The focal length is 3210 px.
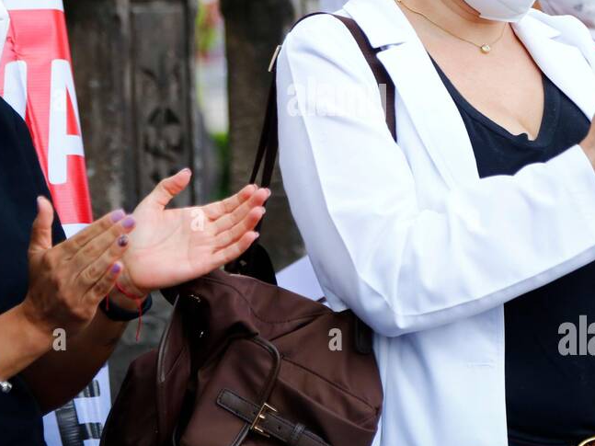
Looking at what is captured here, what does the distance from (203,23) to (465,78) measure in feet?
51.3

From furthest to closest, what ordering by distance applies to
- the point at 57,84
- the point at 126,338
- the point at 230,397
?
the point at 126,338, the point at 57,84, the point at 230,397

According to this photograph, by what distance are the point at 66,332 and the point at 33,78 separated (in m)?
1.45

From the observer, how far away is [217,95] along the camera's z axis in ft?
86.6

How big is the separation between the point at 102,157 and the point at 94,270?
337 cm

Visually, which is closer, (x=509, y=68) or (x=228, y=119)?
(x=509, y=68)

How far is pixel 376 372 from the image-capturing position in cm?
532

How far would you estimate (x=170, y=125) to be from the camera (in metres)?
8.52

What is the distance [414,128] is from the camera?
543 centimetres

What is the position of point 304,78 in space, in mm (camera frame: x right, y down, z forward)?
(13, -246, 5469)

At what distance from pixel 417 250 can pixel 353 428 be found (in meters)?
0.30

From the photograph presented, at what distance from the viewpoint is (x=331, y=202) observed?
5278 millimetres

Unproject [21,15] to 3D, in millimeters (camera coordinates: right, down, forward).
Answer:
(-558, -420, 6483)

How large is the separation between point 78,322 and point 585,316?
1.02 metres

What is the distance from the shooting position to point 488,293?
517cm

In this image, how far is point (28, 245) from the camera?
5.44 metres

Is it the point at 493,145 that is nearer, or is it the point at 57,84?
the point at 493,145

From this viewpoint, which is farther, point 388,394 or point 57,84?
point 57,84

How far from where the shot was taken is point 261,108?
908 centimetres

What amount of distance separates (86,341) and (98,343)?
21 millimetres

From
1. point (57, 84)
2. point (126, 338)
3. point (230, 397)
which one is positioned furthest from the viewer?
point (126, 338)

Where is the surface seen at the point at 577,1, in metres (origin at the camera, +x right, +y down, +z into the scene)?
(0.65, -0.51, 7.40)

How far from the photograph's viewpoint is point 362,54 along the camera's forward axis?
18.1ft
